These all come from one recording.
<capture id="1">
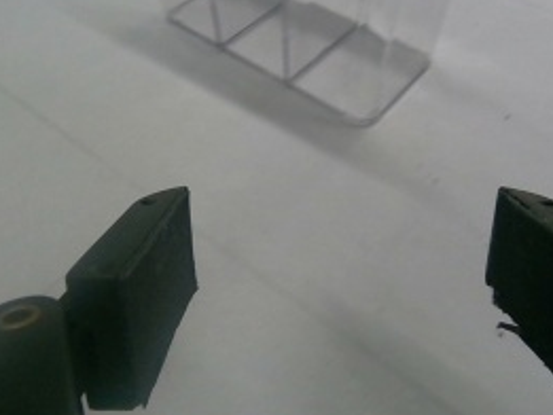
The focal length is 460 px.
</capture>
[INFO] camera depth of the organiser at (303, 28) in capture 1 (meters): 0.186
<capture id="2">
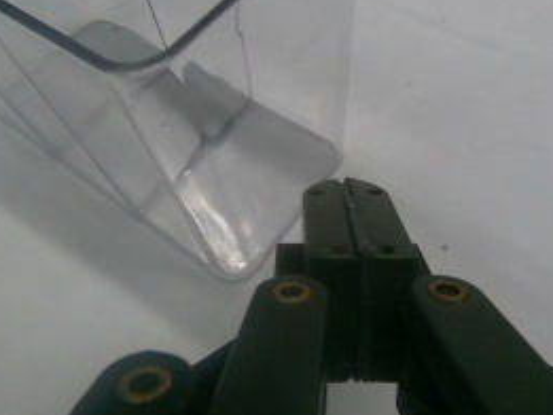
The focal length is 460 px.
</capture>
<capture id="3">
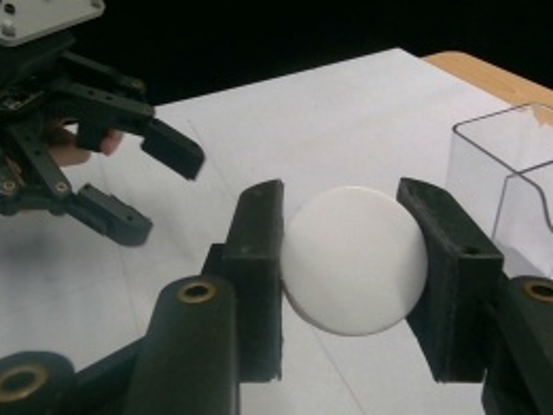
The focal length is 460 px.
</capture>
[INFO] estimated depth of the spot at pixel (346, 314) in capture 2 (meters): 0.077
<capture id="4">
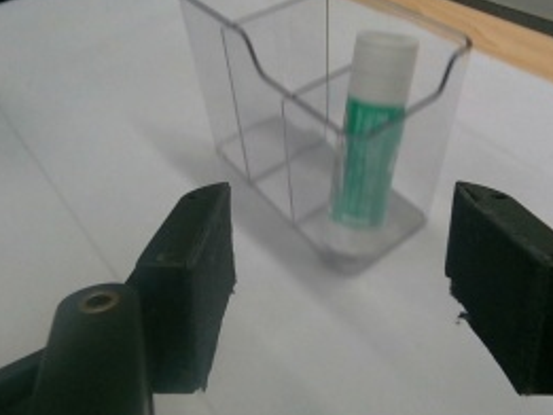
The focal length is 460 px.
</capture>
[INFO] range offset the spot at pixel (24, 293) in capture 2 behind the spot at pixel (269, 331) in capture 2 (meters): 0.080
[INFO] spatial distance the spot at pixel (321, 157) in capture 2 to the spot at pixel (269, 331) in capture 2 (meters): 0.083
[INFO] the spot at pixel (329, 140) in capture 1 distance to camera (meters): 0.189
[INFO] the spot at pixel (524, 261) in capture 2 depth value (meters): 0.133
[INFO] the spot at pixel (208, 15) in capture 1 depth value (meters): 0.223
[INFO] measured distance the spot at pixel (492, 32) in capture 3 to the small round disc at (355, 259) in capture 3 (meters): 1.221
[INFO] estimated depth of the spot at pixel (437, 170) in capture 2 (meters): 0.150
